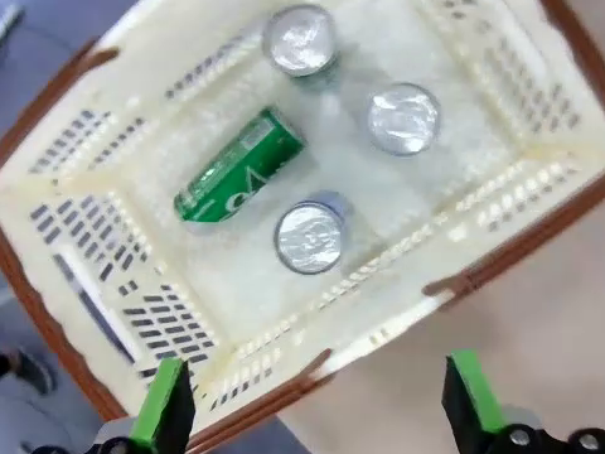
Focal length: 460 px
point-to-point distance the green can at (240, 167)–point (261, 191)	57mm
measured depth of point (247, 413)	268mm
the green can at (240, 167) depth	394mm
dist point (146, 444) to point (437, 286)	187mm
